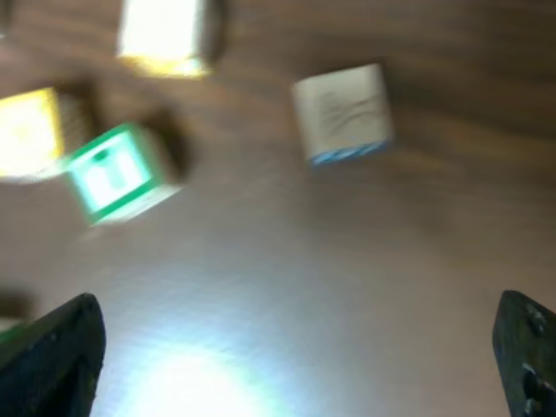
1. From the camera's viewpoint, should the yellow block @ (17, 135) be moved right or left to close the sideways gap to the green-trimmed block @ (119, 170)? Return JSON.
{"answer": "right"}
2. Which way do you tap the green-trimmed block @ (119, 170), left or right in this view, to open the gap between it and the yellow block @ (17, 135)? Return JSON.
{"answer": "right"}
